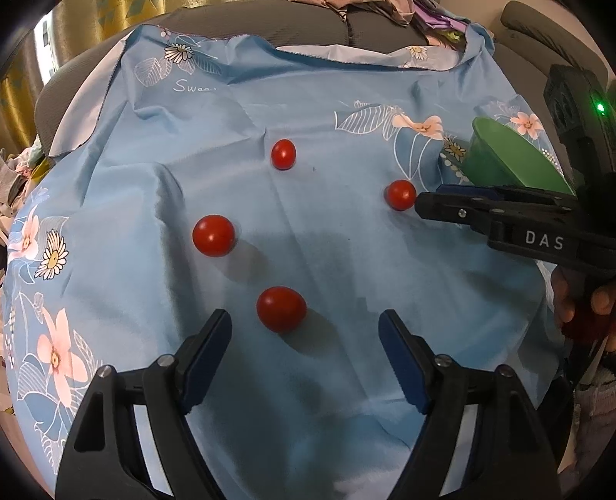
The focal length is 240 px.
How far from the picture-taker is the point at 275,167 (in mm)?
218

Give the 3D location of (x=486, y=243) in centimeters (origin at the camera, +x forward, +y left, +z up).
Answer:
(17.7, -16.7, 0.8)

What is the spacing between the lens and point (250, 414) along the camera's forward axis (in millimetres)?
114

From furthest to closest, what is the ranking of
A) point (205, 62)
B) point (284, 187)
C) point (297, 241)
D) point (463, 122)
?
point (463, 122)
point (205, 62)
point (284, 187)
point (297, 241)

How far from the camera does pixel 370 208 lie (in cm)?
20.6

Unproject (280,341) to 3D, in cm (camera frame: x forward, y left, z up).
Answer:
(14.3, 1.8, -5.8)

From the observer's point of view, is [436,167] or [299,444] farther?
[436,167]

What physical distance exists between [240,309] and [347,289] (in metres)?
0.076

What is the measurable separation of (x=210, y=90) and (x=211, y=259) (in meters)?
0.366

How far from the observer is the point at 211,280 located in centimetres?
15.9

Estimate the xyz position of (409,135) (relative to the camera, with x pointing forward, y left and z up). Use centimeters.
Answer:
(23.4, -11.6, 13.5)

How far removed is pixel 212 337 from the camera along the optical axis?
8.6 centimetres

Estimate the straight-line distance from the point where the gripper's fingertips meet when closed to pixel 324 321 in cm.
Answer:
2.7

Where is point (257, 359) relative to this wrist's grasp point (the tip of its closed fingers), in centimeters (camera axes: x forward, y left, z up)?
(0.4, 3.2, -3.3)

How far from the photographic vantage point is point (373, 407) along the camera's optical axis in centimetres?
12.1

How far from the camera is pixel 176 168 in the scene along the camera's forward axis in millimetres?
187

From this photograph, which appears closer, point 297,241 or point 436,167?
point 297,241

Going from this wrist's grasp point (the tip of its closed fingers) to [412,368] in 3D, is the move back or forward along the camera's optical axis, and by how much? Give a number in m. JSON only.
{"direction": "back", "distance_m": 0.058}

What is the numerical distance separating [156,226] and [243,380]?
0.120 meters

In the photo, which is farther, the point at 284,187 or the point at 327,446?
the point at 284,187

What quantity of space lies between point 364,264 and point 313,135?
0.151 meters

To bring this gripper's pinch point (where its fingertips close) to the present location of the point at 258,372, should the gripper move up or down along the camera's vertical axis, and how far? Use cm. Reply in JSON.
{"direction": "down", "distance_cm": 4.1}

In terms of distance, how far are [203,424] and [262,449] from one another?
0.124 feet

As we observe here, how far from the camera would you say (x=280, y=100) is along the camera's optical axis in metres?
0.301

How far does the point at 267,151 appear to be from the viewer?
0.220 metres

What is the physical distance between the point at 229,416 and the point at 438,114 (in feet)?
1.742

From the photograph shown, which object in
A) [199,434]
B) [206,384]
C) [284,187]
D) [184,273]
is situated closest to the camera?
[206,384]
